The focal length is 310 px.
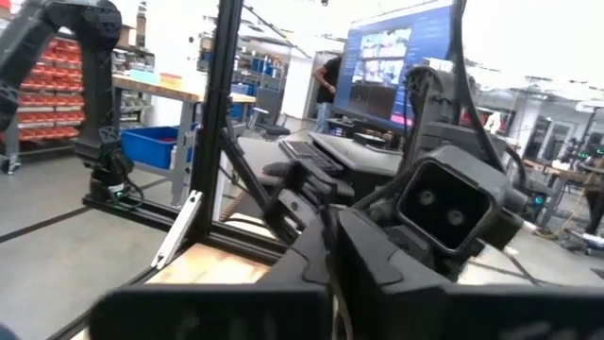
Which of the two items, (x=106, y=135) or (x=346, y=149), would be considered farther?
(x=346, y=149)

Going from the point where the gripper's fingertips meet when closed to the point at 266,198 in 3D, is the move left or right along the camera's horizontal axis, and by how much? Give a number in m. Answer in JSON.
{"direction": "left", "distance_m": 0.084}

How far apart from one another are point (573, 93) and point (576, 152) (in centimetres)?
89.1

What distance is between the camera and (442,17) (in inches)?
34.71

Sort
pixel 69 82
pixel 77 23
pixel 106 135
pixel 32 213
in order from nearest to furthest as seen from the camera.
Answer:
pixel 77 23, pixel 106 135, pixel 32 213, pixel 69 82

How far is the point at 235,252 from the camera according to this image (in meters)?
0.605

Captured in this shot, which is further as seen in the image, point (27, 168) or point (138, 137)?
point (27, 168)

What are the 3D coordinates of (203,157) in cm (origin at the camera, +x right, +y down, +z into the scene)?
(-19.3, -2.8, 57.3)

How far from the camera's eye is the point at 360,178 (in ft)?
3.213

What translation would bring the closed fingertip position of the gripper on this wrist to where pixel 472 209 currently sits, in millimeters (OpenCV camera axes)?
(78, 1, 52)

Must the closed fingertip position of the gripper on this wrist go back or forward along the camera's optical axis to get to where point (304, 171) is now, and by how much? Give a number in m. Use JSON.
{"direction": "forward", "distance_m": 0.090}

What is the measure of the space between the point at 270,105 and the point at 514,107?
3.712 metres

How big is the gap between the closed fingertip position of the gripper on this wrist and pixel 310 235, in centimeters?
2.9

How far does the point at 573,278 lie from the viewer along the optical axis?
285.8 centimetres

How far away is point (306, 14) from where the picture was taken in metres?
4.728

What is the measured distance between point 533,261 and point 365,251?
12.663ft

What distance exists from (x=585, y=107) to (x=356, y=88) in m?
4.814

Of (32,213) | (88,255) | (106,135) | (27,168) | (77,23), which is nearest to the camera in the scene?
(77,23)

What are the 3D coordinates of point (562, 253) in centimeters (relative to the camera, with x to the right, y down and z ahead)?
(293.5, 92.9, 343.7)

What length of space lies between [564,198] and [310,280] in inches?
214.12

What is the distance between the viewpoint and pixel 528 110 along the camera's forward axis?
14.791 feet

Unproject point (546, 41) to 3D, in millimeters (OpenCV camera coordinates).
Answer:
(3410, -1854, 4260)

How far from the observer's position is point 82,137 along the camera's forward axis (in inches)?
25.27

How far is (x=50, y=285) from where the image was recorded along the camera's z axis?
1.481 meters

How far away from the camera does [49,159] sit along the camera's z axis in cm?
299.1

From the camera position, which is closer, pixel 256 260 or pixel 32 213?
pixel 256 260

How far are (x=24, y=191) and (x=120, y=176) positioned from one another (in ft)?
7.830
